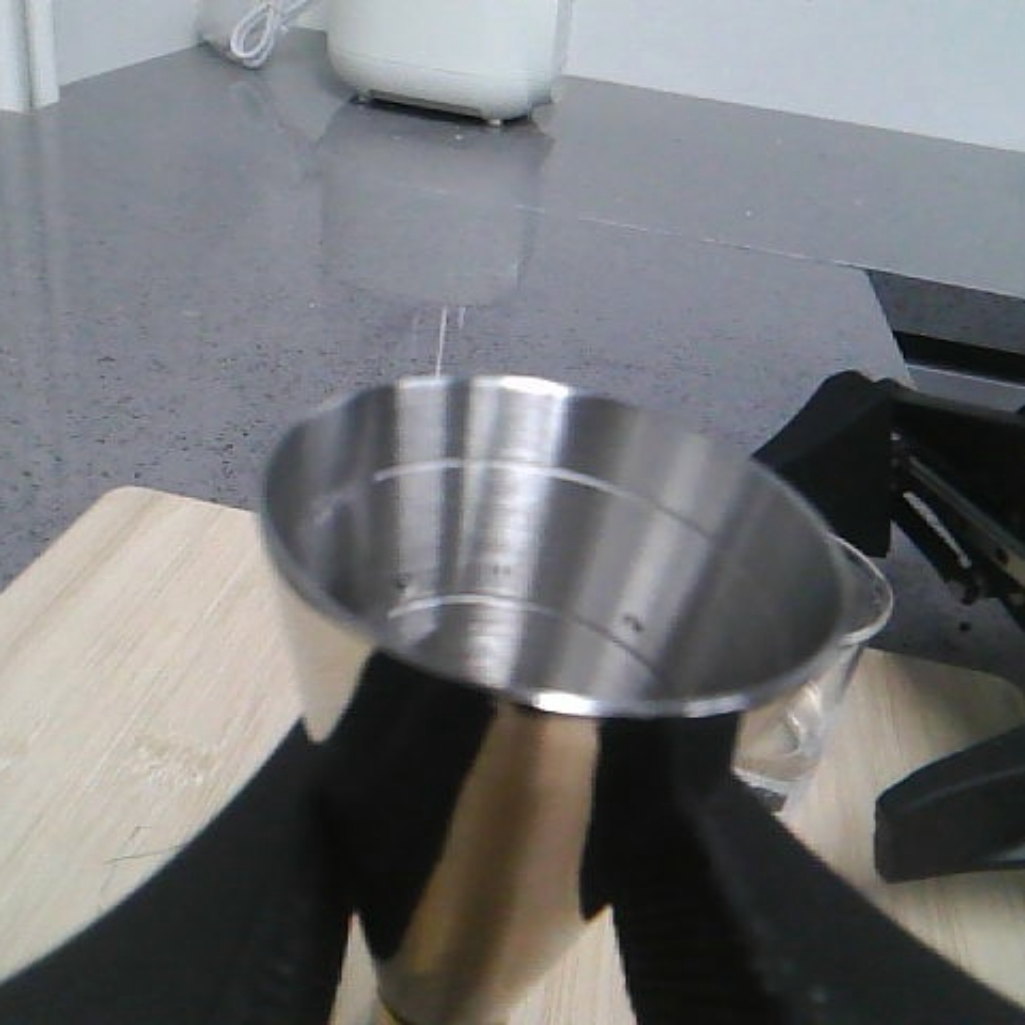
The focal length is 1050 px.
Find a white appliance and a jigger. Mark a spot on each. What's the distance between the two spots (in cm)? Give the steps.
White appliance: pixel (453, 43), depth ≈ 87.1 cm
Jigger: pixel (547, 620), depth ≈ 10.8 cm
Offset in the image plane ≈ 36.8 cm
Depth offset = 87.1 − 10.8 = 76.3 cm
Distance = √(offset in the image plane² + depth offset²) = √(36.8² + 76.3²) = 84.7 cm
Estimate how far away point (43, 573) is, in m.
0.287
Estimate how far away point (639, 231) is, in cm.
71.8
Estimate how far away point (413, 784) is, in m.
0.074
